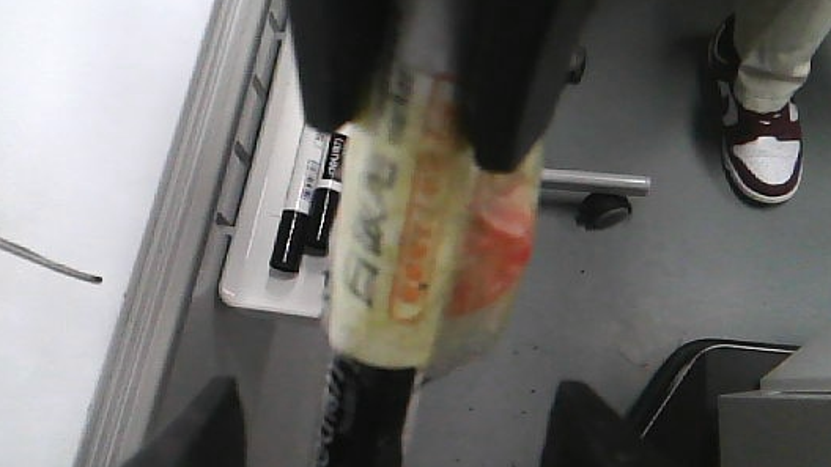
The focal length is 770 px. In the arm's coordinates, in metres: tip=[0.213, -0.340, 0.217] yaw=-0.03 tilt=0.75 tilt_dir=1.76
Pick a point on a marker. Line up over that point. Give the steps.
Marker: pixel (364, 452)
Going straight down, the gripper lands at: (391, 434)
Offset right in the picture ≈ -0.003 m
Offset up in the picture ≈ -0.003 m
Picture right, in the arm's axes = (cos(yaw), sin(yaw)) = (cos(-0.03), sin(-0.03)) = (1.000, -0.030)
Picture up, in the arm's axes = (-sin(yaw), cos(yaw)) = (0.030, 1.000)
Move = offset right × picture right + offset up × picture up = -0.003 × (1.000, -0.030) + (-0.003) × (0.030, 1.000) = (-0.003, -0.003) m
New position = tip + move = (0.213, -0.340) + (-0.003, -0.003) = (0.210, -0.343) m
Distance to move = √((-0.003)² + (-0.003)²) = 0.004 m
Lined up before moving (within 0.02 m)? 0.004 < 0.02, so yes
